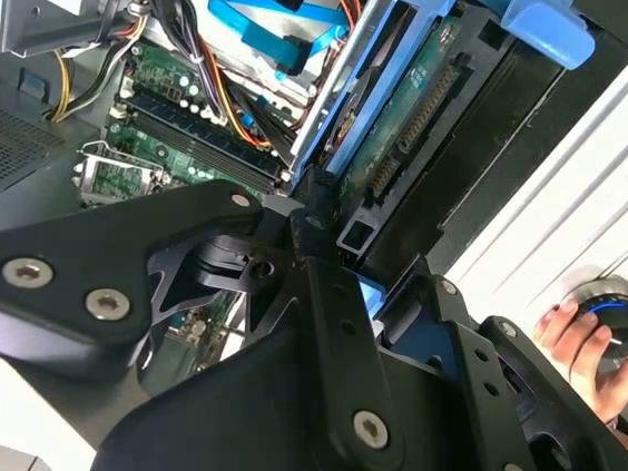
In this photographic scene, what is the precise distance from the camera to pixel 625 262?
415mm

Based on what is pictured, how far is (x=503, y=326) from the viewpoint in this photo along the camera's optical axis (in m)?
0.121

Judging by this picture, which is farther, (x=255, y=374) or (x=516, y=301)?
(x=516, y=301)

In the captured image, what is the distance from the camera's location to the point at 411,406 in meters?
0.081

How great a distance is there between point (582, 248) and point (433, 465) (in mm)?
419

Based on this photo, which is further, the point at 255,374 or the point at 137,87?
the point at 137,87

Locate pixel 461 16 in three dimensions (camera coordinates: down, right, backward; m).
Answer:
(-0.058, 0.039, -0.115)

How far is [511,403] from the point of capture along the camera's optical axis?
8.5 centimetres

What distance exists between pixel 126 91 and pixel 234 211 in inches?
11.48

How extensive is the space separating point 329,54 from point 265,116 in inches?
2.39

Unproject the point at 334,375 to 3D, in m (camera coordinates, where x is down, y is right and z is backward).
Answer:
(0.023, 0.003, -0.071)

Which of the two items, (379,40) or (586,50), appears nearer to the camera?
(586,50)

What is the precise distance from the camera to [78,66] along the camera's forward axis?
369 millimetres

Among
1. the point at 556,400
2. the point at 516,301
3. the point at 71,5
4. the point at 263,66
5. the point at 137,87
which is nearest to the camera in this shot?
the point at 556,400

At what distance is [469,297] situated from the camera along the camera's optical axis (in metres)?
0.460

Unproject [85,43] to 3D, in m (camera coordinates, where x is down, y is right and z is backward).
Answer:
(-0.120, -0.143, -0.278)

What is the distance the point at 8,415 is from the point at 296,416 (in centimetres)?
4.4

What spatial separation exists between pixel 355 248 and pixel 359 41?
0.368ft

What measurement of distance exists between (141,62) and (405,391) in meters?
0.354

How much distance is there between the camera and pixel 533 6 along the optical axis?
0.098 meters

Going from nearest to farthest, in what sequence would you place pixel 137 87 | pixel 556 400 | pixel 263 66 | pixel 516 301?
pixel 556 400, pixel 263 66, pixel 137 87, pixel 516 301

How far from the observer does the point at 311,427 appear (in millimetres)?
67

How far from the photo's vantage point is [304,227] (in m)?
0.117
